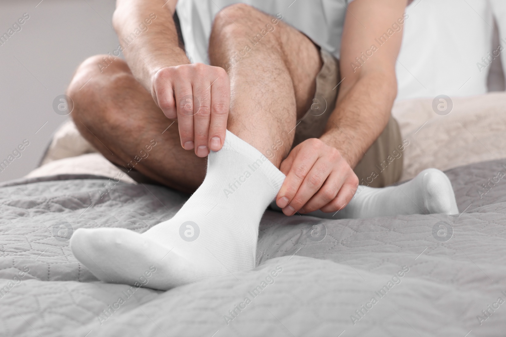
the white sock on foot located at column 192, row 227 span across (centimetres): 9.8
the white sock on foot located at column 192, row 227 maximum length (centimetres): 27.0
